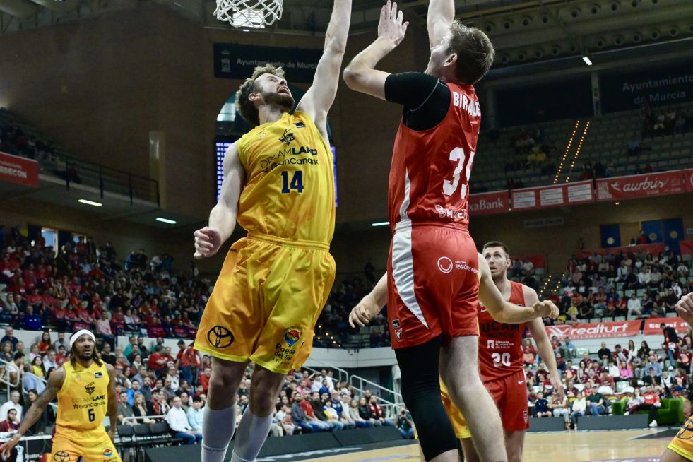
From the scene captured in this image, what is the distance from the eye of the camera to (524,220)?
3710 centimetres

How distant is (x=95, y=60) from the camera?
3161 cm

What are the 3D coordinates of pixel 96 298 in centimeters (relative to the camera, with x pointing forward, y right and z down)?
(2625, -644, 175)

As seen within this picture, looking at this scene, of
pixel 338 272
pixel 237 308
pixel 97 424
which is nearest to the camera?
pixel 237 308

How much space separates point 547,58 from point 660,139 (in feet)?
16.4

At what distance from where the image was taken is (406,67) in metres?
33.2

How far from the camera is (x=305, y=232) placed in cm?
467

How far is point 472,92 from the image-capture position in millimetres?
4385

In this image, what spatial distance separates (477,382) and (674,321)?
84.7ft

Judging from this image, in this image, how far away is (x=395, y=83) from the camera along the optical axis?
3.92 m

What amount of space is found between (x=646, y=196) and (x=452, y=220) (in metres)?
29.6

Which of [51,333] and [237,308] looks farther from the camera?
[51,333]

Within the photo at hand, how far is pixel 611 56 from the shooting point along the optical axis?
35.4 meters

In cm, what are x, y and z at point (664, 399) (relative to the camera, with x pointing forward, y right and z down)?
(2285, 749, 397)

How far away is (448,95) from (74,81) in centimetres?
2962

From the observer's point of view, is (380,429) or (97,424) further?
(380,429)

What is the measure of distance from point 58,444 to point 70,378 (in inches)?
20.8

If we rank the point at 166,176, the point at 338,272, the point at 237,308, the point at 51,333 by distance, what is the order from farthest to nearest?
the point at 338,272 > the point at 166,176 > the point at 51,333 > the point at 237,308

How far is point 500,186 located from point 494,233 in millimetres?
3149

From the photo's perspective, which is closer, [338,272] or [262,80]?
[262,80]

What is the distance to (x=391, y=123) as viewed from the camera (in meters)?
33.6

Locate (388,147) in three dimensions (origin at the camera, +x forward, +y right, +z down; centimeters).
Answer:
(3328, 142, -280)

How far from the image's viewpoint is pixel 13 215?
98.1 feet
